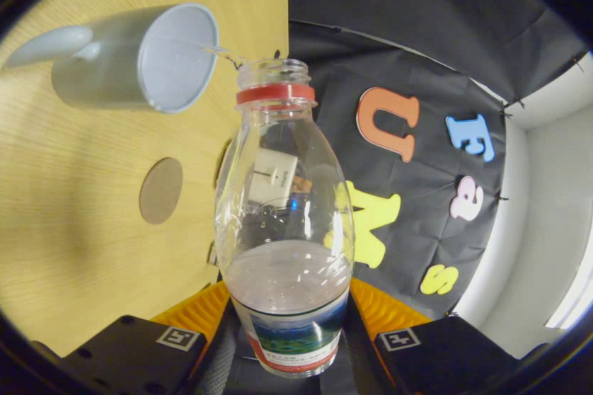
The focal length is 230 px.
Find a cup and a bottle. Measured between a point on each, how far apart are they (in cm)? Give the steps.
Cup: at (134, 63), depth ≈ 7.5 cm
Bottle: at (282, 201), depth ≈ 8.6 cm
Gap in the image plane ≈ 10.1 cm
Depth gap = 8.6 - 7.5 = 1.1 cm
Distance = √(gap in the image plane² + depth gap²) = √(10.1² + 1.1²) = 10.2 cm
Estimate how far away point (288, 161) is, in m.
0.087
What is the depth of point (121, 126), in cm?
20.1
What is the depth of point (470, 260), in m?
0.996
